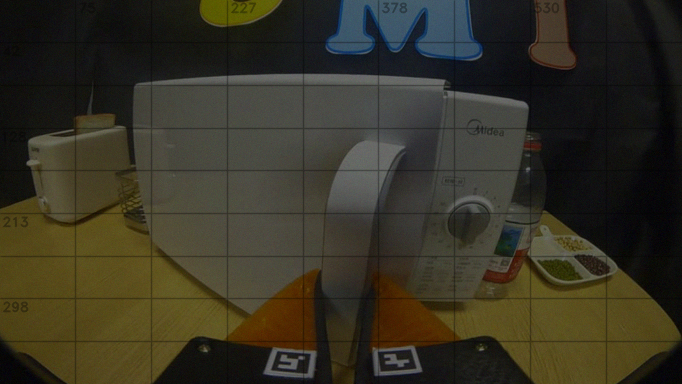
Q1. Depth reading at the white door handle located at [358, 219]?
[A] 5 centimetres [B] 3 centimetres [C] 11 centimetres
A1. C

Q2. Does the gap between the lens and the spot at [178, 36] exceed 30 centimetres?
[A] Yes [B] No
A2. A

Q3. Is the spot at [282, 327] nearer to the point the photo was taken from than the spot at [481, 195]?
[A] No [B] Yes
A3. B

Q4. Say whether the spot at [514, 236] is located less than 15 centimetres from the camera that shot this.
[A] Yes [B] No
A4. B

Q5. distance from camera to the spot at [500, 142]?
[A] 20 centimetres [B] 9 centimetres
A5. A

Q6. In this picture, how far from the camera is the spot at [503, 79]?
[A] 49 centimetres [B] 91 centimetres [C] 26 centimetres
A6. A

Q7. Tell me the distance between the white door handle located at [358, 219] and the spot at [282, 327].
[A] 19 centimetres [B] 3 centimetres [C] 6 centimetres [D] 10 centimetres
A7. C

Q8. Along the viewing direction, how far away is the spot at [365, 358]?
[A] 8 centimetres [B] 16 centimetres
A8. A

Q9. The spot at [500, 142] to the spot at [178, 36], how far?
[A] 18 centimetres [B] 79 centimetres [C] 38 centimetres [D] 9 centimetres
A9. B

